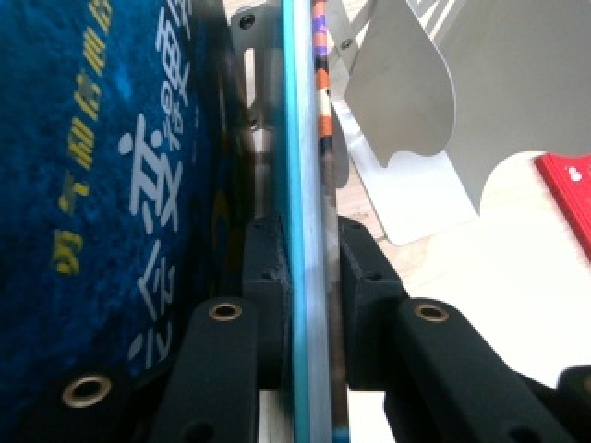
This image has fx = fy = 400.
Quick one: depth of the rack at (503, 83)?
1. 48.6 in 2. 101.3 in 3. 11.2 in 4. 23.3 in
3.
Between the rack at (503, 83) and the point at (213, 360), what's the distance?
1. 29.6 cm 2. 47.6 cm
1.
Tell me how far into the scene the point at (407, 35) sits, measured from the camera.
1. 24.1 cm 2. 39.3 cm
1.
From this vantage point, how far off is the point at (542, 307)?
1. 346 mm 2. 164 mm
1.
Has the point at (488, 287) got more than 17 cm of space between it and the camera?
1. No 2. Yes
2.
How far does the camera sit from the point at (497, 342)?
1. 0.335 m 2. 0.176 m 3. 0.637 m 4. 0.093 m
1.
